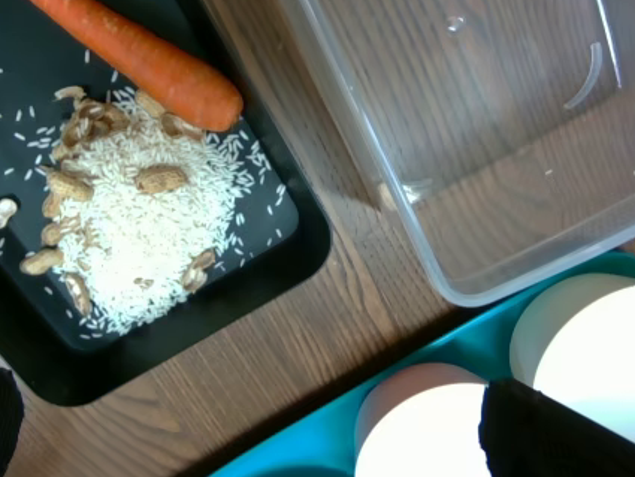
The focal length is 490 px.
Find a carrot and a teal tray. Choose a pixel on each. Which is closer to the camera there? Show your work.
Carrot: pixel (169, 74), depth ≈ 23.6 cm
Teal tray: pixel (305, 459), depth ≈ 34.4 cm
Comparison: 23.6 < 34.4
Closer: carrot
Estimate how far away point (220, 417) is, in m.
0.331
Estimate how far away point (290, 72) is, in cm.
26.9
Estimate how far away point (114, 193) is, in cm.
26.3
